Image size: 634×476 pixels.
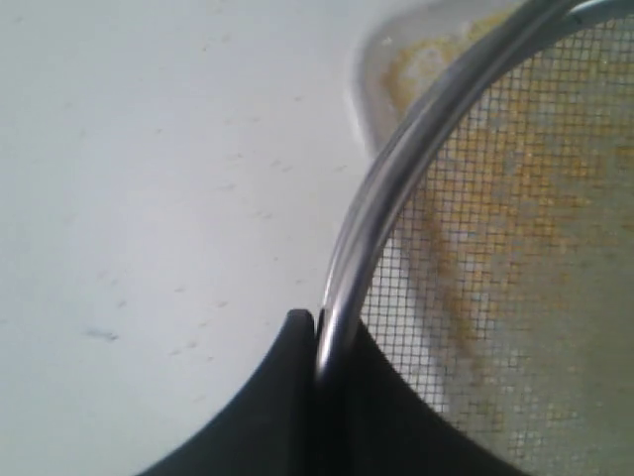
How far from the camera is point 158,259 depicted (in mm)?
226

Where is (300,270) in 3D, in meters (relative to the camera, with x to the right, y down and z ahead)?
(-0.007, 0.025, 0.226)

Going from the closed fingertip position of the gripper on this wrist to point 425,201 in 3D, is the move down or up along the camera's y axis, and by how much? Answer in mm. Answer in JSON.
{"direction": "up", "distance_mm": 38}

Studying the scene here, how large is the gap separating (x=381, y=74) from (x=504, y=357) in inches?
5.50

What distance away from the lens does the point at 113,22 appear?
0.217 m

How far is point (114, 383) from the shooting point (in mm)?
230

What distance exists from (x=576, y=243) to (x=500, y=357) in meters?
0.061

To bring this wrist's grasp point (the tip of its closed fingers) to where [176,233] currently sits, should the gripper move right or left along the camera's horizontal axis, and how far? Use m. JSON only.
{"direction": "left", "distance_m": 0.066}

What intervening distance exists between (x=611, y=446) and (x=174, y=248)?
22.2cm

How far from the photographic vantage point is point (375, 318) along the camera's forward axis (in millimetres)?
222

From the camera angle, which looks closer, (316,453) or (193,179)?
(316,453)

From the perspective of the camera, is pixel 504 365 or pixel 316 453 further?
pixel 504 365

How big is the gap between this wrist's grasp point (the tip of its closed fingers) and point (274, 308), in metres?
0.110

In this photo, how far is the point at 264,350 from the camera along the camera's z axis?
229 millimetres

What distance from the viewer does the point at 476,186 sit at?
21.6 cm

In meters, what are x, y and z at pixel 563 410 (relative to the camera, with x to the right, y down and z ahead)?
(0.114, 0.089, 0.227)

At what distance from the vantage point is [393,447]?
64 millimetres

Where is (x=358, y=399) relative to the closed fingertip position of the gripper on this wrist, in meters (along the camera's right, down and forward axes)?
(0.005, -0.003, -0.041)

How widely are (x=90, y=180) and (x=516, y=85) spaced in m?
0.193

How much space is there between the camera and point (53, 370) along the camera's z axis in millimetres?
229

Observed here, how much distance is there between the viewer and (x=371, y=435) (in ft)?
0.223

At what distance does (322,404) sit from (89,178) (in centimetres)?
17.9

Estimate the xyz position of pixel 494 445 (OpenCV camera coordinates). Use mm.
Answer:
(83, 106, 228)

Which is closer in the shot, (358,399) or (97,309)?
(358,399)

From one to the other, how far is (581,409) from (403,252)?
110mm
